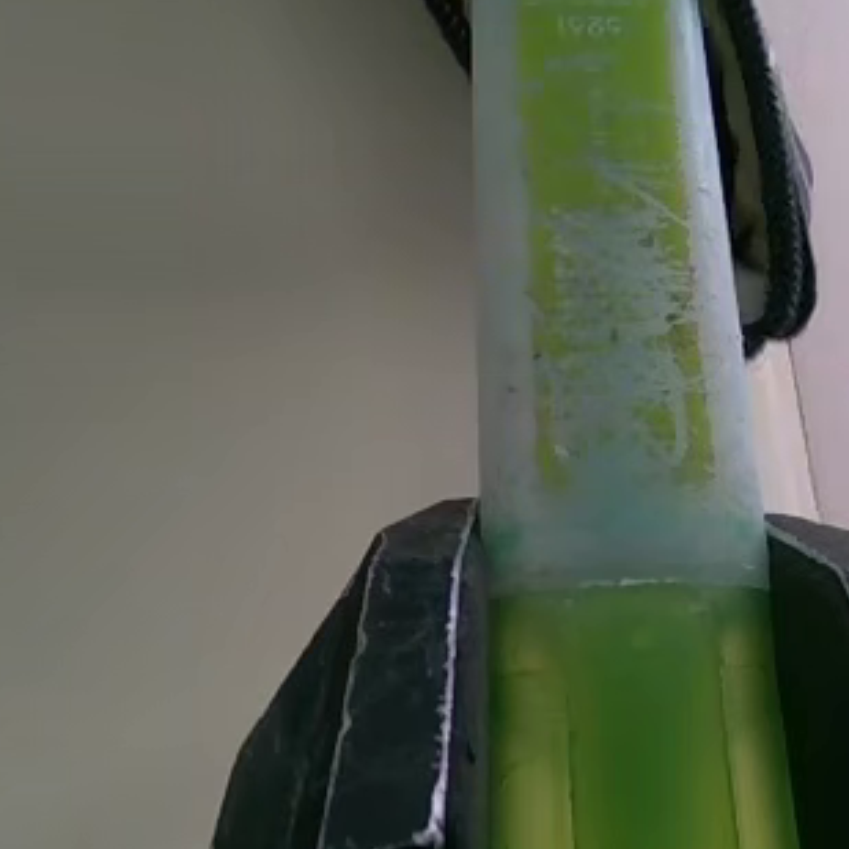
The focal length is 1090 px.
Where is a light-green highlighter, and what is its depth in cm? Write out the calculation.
Pixel: (594, 314)
Edge pixels: (480, 485), (758, 473)
Apparent size = sqrt((758 - 480)**2 + (485 - 473)**2) = 278 px
Physical size ~ 2.3 cm
Distance = focal length * physical size / apparent size = 1090 * 2.3 / 278 = 9.0 cm
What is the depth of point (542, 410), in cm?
8.9
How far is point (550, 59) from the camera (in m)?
0.103
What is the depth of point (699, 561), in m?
0.085
